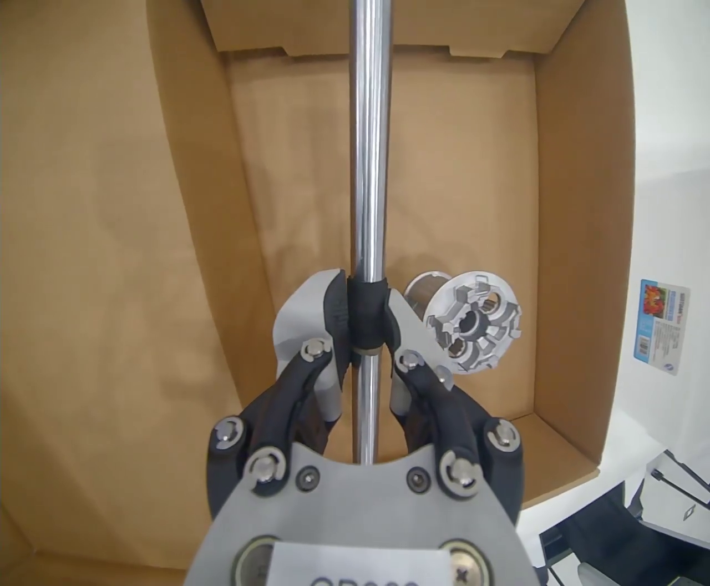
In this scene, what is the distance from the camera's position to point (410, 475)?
0.06 m

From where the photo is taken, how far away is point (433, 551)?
0.05 metres

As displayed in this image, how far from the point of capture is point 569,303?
0.19 meters

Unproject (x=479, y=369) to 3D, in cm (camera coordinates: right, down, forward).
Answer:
(8.0, 4.5, 16.1)

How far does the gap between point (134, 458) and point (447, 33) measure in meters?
0.30

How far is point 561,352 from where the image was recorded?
0.682 ft

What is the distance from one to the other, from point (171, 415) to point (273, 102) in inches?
7.32

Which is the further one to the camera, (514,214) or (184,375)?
(514,214)

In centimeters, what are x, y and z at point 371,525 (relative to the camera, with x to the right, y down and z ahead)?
(0.5, 4.7, 5.3)

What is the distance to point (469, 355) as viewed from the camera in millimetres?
161

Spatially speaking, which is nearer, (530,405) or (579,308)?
(579,308)

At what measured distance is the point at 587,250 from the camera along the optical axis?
6.87 inches

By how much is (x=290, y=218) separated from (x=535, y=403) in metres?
0.27

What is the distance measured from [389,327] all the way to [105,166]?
0.436 ft

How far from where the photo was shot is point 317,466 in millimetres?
64

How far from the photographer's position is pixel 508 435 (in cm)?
7.1

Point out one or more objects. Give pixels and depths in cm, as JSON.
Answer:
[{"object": "polished steel rod", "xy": [369, 138], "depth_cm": 9.9}]

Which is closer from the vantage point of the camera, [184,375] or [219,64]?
[184,375]
